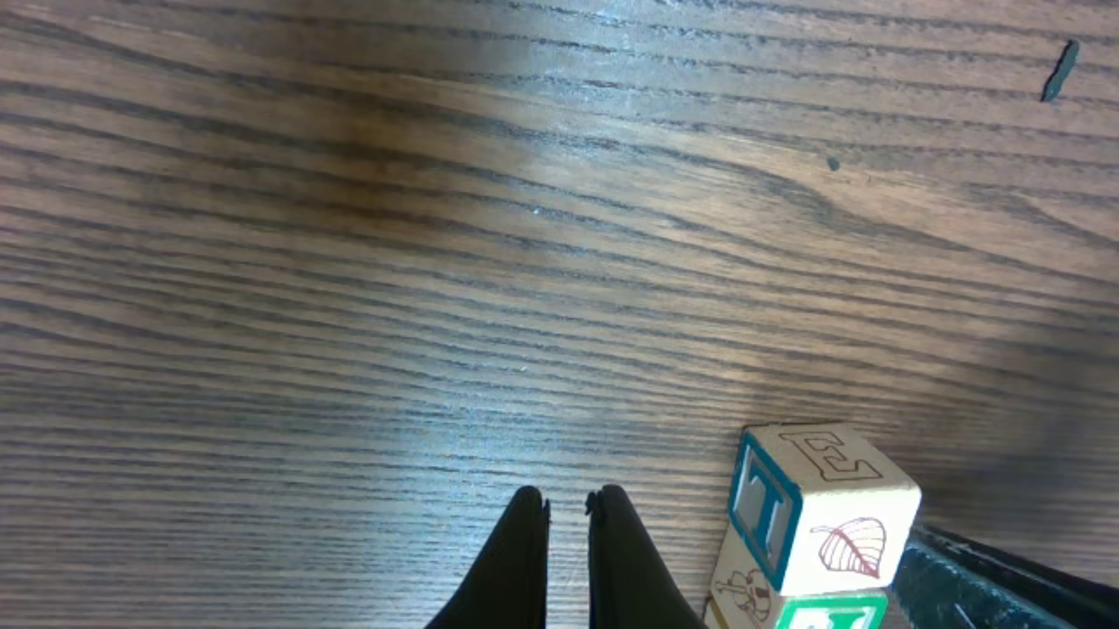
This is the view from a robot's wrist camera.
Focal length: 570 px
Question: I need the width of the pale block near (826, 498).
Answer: Roughly 44 millimetres

